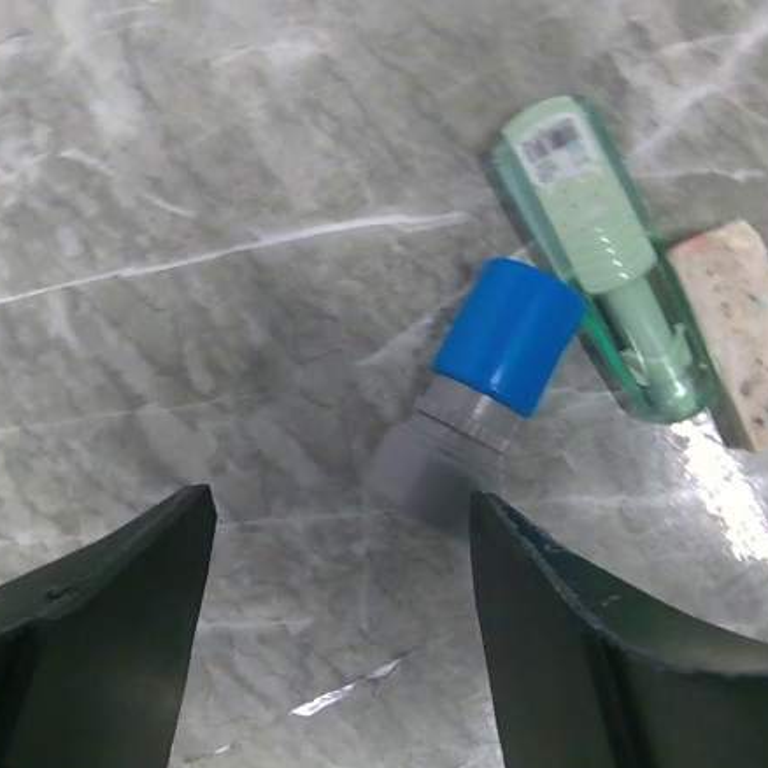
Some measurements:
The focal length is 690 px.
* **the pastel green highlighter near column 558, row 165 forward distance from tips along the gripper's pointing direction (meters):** 0.07
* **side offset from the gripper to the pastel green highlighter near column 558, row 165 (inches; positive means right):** +2
